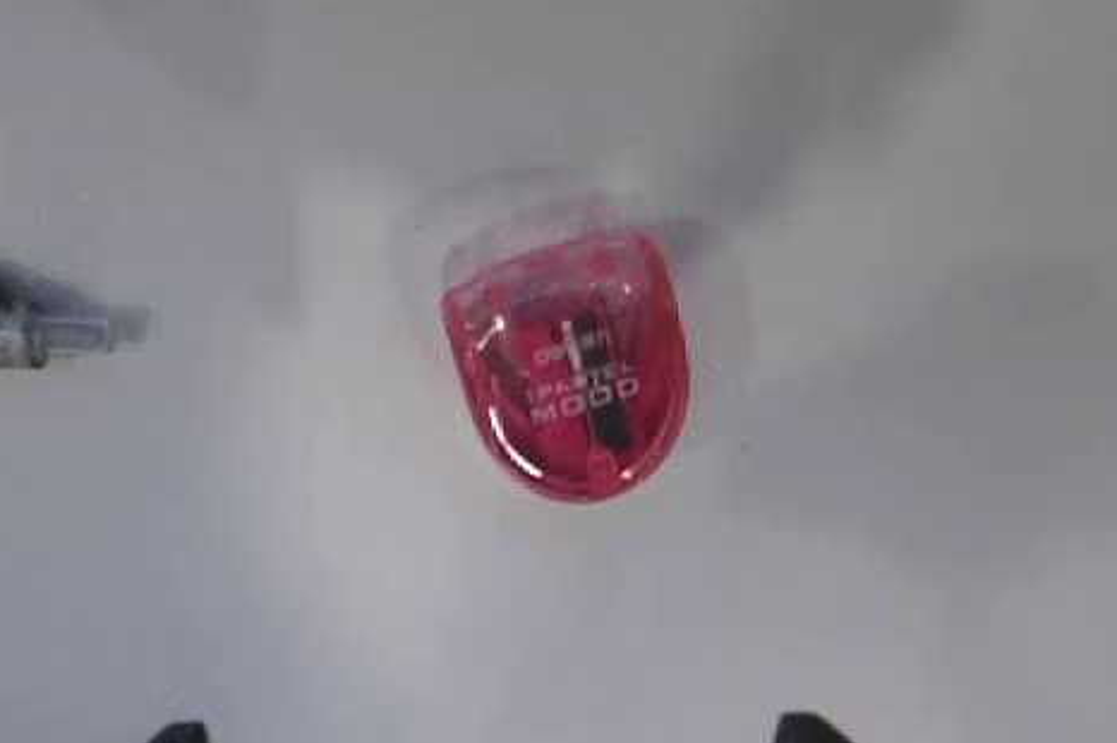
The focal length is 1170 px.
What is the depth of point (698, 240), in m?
0.20
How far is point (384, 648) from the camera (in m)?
0.22
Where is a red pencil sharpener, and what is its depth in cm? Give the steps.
Pixel: (564, 334)
Edges: (542, 251), (615, 494)
Span in pixels = √((615 - 542)² + (494 - 251)²) = 254 px
Physical span ≈ 4.0 cm
Depth = focal length · physical span / span in pixels = 1170 · 4.0 / 254 = 18.4 cm
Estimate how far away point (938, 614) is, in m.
0.23
